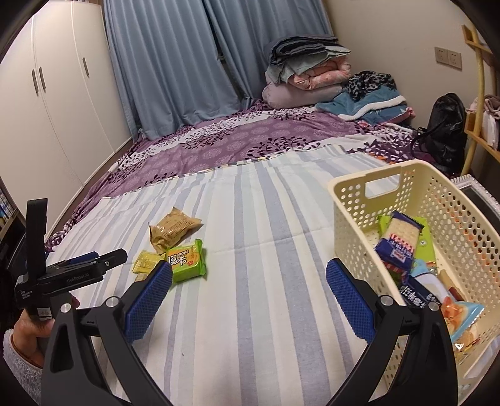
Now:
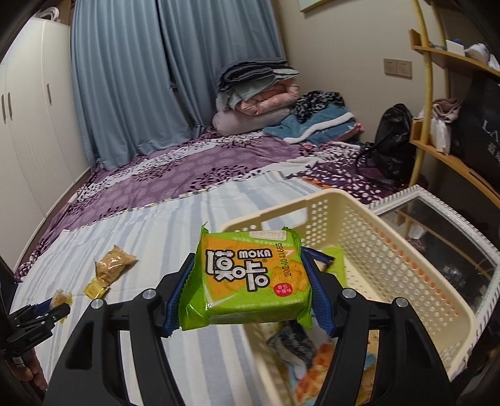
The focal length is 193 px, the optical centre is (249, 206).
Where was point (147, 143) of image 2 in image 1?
[193, 114]
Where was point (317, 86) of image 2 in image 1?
[367, 67]
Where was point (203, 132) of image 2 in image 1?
[252, 104]
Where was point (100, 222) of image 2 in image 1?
[146, 188]
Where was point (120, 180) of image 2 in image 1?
[166, 148]
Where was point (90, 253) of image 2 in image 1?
[138, 218]
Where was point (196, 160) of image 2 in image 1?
[249, 130]
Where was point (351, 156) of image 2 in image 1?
[405, 139]
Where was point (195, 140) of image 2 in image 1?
[245, 111]
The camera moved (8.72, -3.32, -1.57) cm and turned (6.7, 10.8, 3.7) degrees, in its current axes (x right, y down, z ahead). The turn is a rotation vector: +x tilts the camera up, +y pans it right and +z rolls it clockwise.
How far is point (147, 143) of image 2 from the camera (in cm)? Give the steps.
In image 1: (193, 114)
Lens distortion: too large to triangulate
Depth by eye: about 137.8 cm
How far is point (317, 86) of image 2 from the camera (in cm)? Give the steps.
In image 1: (367, 67)
Lens distortion: too large to triangulate
Depth by eye: about 117.3 cm
